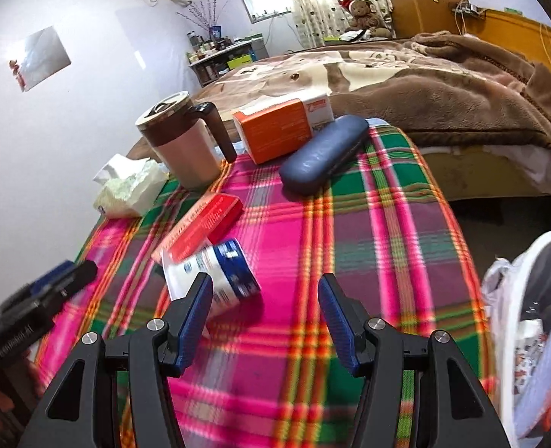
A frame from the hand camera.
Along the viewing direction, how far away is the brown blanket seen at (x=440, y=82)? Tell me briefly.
I'd say 39.4cm.
